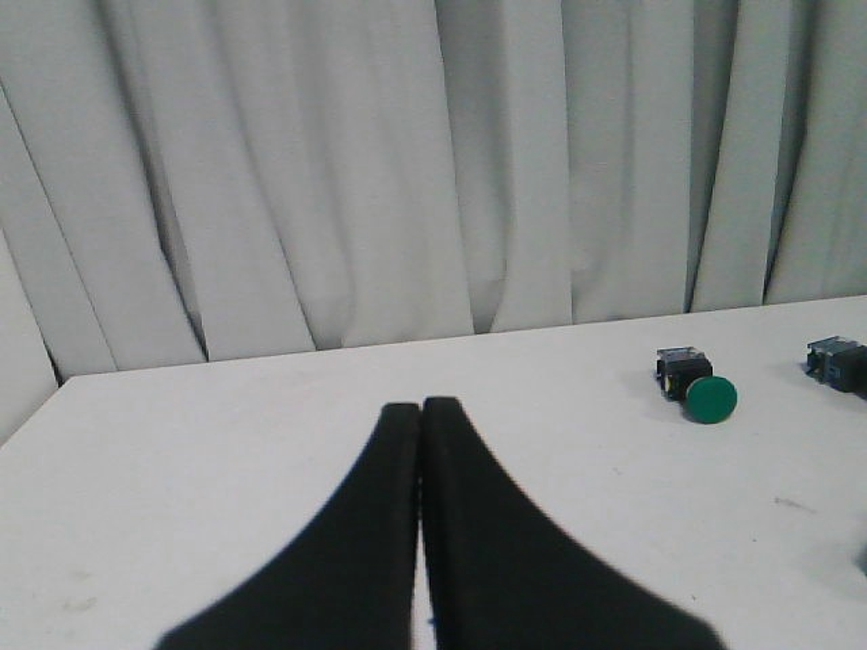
What's the distance from my viewpoint to the green cap? A rough figure will do. Answer in a sentence.
Looking through the camera, the green cap is about 504 mm away.

teleop here, will the green cap fit between the pads at 20 mm open? True or false?
False

